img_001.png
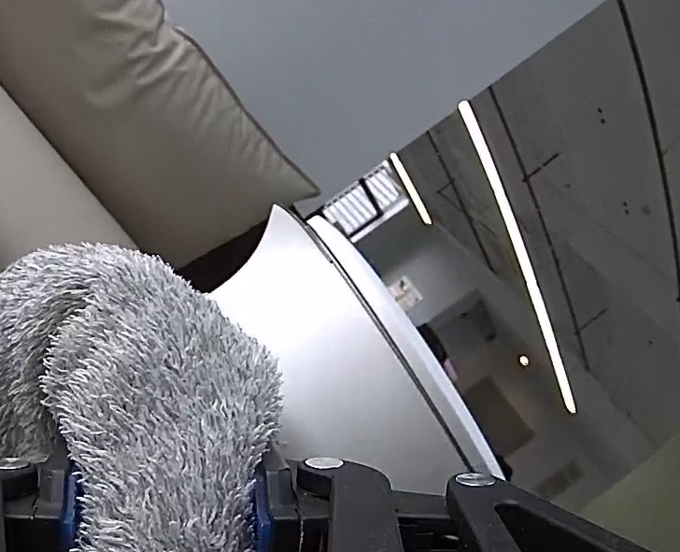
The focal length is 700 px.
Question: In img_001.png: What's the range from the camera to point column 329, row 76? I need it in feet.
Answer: 5.9 ft

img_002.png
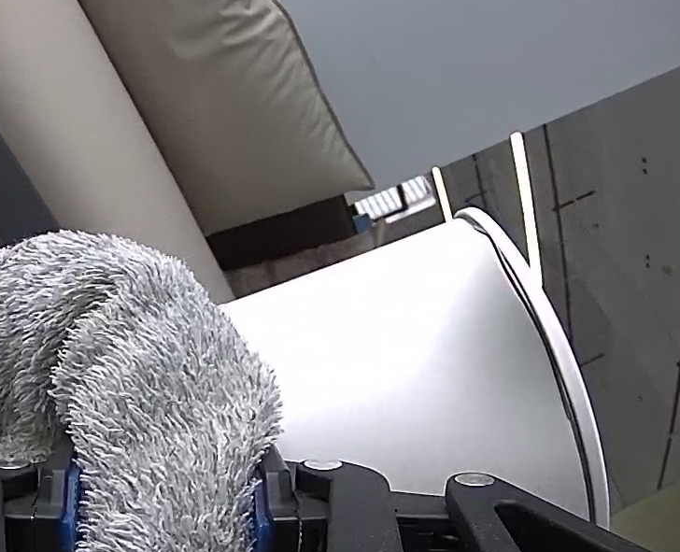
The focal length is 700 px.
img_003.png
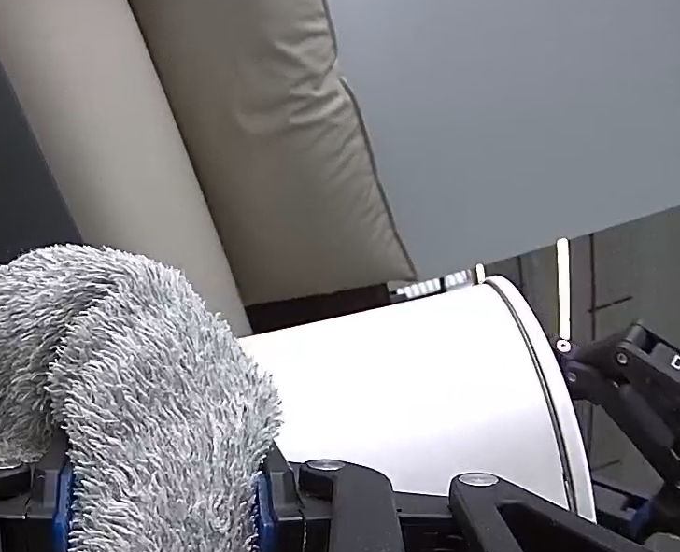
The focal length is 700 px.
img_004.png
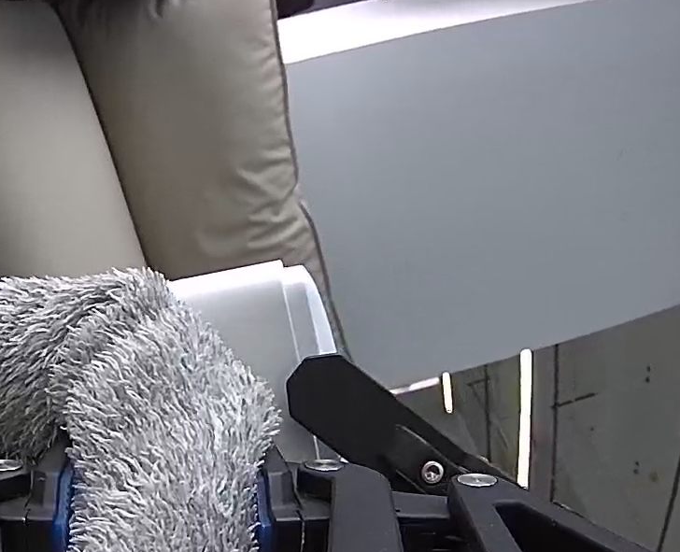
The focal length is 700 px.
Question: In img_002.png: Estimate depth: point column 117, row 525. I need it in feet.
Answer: 0.3 ft

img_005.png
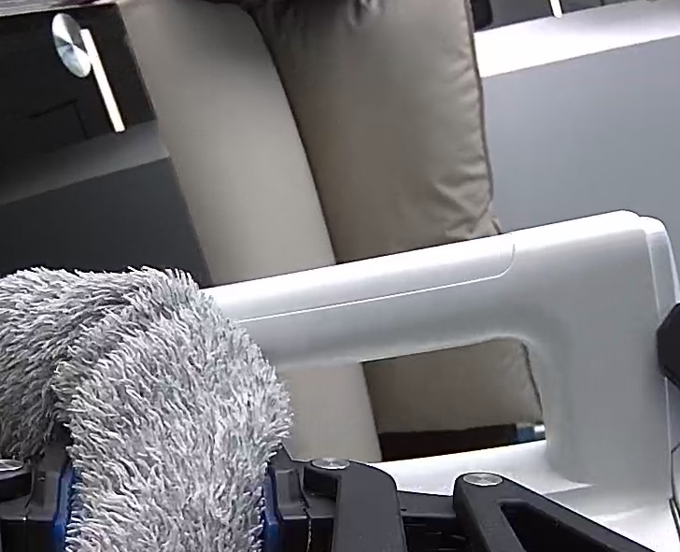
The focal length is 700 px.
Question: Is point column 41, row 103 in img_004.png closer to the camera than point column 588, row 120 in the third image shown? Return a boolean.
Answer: true

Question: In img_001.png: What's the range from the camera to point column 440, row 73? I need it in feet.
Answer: 6.3 ft

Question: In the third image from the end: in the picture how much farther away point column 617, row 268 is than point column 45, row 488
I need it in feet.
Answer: 22.2 ft

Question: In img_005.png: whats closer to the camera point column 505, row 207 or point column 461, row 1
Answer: point column 461, row 1

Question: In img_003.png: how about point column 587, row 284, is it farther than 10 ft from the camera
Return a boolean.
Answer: true

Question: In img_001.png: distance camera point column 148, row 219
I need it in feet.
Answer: 4.7 ft

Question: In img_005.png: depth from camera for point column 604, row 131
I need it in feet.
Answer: 5.4 ft

